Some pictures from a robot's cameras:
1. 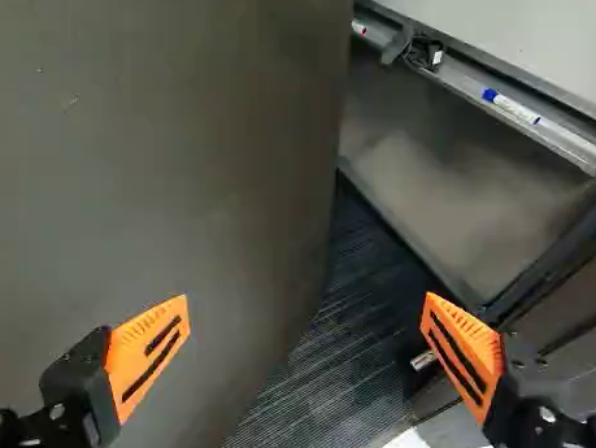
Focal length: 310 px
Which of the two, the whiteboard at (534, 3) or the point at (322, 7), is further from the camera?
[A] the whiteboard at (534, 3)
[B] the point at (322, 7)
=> [A]
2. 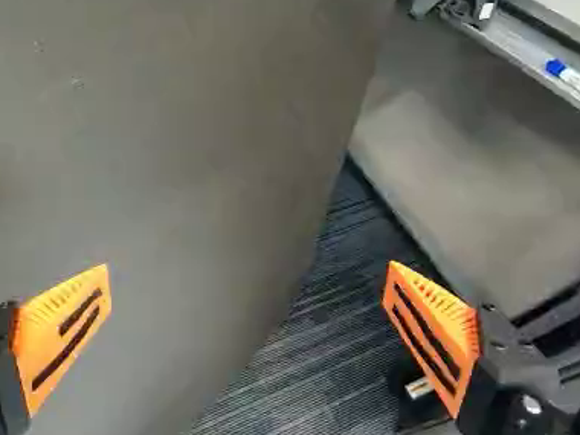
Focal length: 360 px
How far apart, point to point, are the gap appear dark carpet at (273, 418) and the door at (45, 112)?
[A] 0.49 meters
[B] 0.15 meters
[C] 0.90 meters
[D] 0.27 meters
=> [C]
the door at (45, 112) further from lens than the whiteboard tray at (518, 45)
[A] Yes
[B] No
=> [B]
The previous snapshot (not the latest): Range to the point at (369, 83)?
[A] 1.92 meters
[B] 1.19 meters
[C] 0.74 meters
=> [B]
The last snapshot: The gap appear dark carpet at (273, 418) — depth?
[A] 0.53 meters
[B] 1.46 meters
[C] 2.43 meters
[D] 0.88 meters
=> [D]
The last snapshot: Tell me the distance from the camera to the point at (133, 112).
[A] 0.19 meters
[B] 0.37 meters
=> [A]
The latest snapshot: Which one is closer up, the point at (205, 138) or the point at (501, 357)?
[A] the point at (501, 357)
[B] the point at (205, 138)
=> [A]
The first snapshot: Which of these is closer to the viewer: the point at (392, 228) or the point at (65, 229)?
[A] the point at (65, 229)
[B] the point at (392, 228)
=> [A]
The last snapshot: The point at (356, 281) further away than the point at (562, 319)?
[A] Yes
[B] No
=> [A]
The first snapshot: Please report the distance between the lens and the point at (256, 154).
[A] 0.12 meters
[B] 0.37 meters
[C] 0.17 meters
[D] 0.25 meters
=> [B]
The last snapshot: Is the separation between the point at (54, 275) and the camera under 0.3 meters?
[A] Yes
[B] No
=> [A]
